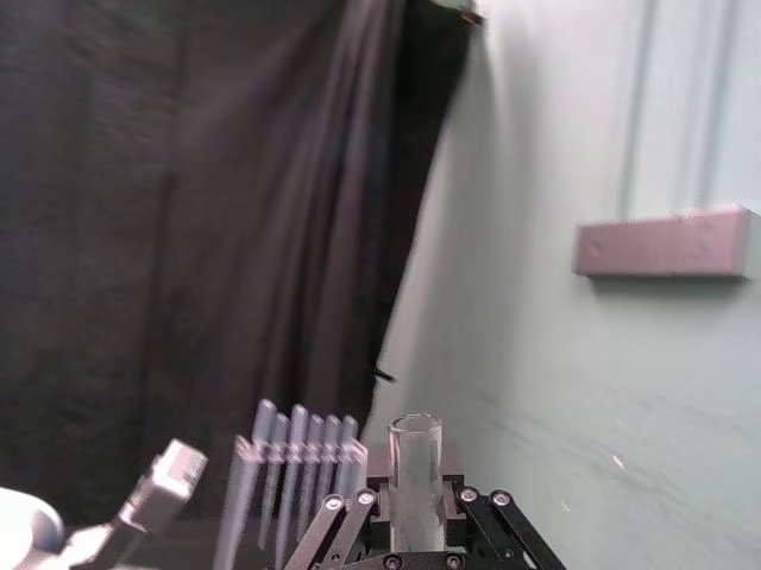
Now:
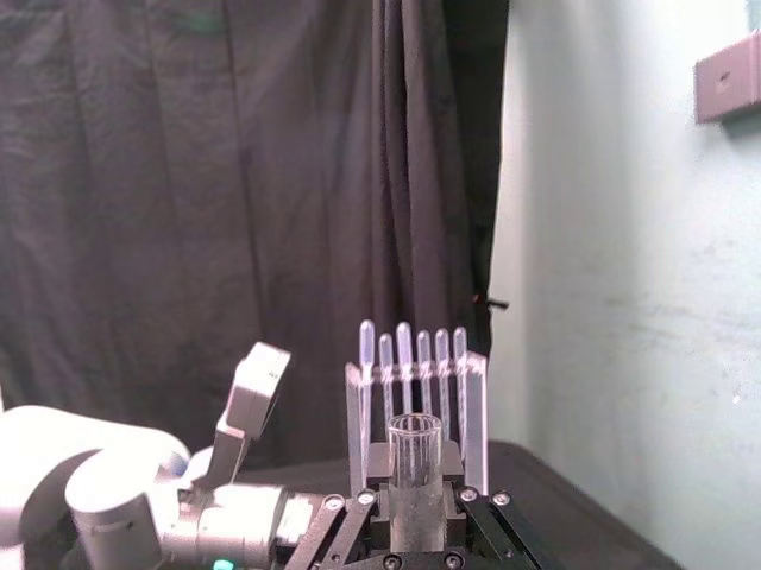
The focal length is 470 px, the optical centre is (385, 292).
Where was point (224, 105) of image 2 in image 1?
[160, 127]
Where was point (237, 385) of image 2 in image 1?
[154, 483]
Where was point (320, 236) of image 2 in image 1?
[228, 279]
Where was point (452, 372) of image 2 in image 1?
[337, 458]
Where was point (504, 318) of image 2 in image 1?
[388, 389]
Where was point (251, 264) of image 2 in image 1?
[149, 291]
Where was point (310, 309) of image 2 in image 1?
[201, 348]
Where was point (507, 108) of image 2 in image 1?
[428, 200]
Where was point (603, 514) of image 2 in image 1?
out of view
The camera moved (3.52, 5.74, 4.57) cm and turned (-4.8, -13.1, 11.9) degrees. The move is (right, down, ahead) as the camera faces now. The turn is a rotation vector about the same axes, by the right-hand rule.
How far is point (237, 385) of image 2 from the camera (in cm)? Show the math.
Same point in image 1: (154, 483)
Lens distortion: small
Corrected for the turn = (154, 483) rotated by (4.8, 13.1, -11.9) degrees = (315, 456)
Disparity in x = 315 - 237 = 78 px
Pixels from centre = 315 - 385 = -70 px
Depth = (focal length × move right - pixels from centre × move ahead) / disparity = (470 × 3.52 - (-70) × 4.57) / 78 = (1654.4 - (-319.9)) / 78 = 1974.3 / 78 = 25.3 cm
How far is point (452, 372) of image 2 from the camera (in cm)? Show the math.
Same point in image 1: (337, 458)
Lens distortion: small
Corrected for the turn = (337, 458) rotated by (4.8, 13.1, -11.9) degrees = (475, 412)
Disparity in y = 412 - 372 = 40 px
Pixels from centre = 412 - 292 = 120 px
Depth = (focal length × move down - pixels from centre × move ahead) / disparity = (470 × 5.74 - 120 × 4.57) / 40 = (2697.8 - 548.4) / 40 = 2149.4 / 40 = 53.7 cm
